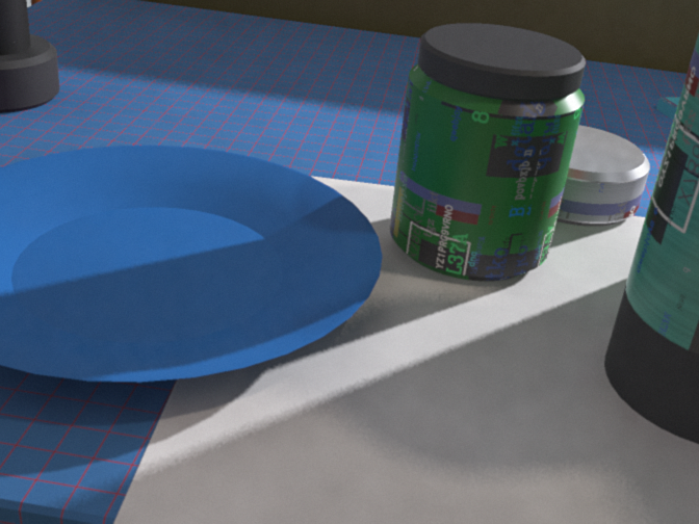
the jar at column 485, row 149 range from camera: 40.4 cm
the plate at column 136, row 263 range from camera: 42.4 cm
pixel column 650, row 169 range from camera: 60.0 cm
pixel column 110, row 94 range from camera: 63.2 cm
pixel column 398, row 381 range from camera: 36.8 cm
